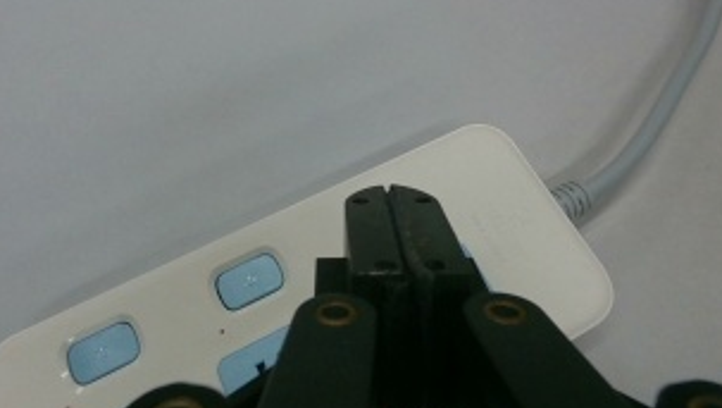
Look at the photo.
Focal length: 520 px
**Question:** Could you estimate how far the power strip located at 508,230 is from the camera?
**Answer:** 15.8 centimetres

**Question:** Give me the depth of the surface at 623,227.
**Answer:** 19.1 centimetres

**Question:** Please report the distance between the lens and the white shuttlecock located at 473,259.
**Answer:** I'd need a view that shows the white shuttlecock, and this one doesn't.

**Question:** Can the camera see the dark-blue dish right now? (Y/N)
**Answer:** N

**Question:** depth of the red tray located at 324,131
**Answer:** I can't answer that: there isn't a red tray in the photo.

